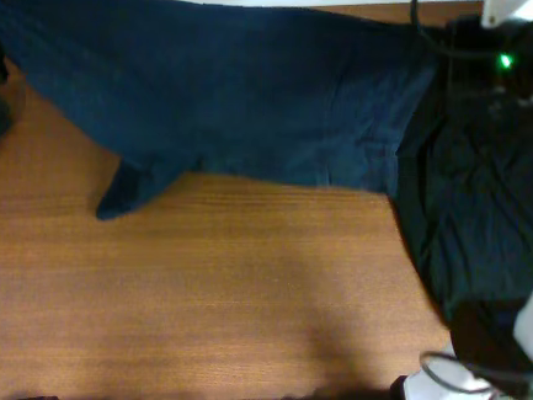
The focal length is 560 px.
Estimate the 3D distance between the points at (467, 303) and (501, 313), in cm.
2.8
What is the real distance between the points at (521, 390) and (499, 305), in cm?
8.7
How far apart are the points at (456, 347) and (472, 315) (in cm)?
5.0
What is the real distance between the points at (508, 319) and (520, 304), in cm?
2.2
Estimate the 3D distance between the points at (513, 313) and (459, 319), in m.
0.05
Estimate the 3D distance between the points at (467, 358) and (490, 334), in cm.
5.4
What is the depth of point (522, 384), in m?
0.41
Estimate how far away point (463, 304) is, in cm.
50.2
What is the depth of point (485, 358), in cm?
46.5
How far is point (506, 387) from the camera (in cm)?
43.4
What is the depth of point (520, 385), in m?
0.42
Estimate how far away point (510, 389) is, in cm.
42.9
